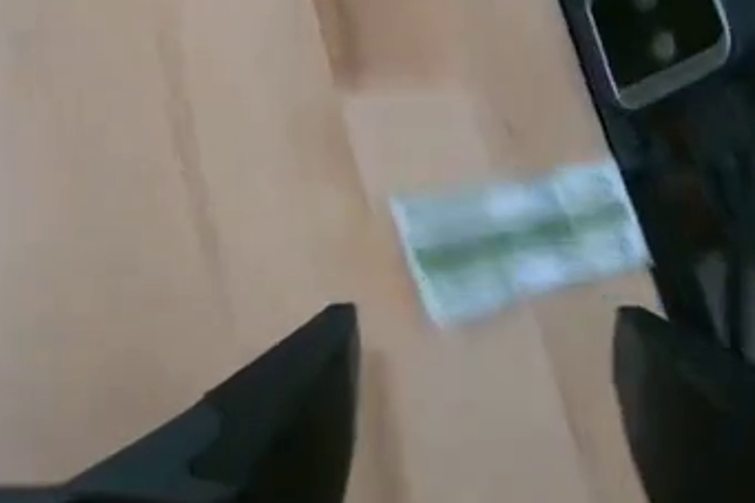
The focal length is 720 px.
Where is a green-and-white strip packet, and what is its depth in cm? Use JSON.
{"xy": [505, 240], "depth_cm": 20.8}
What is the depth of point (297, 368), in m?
0.08
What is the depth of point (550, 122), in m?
0.23
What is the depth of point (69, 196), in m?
0.15
